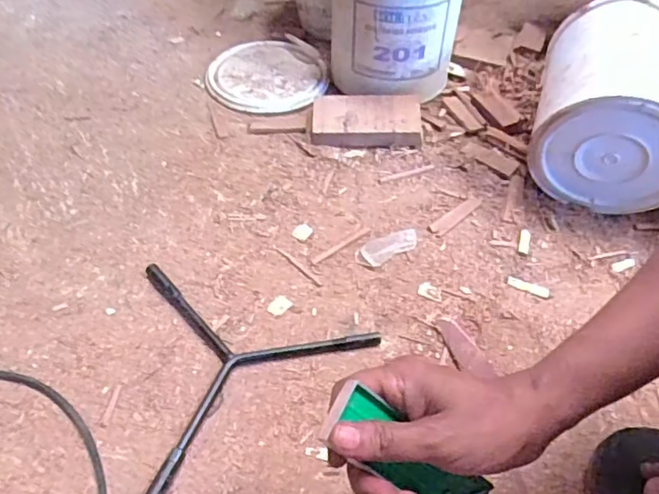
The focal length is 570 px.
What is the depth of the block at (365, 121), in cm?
75.7
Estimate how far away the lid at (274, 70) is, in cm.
84.1
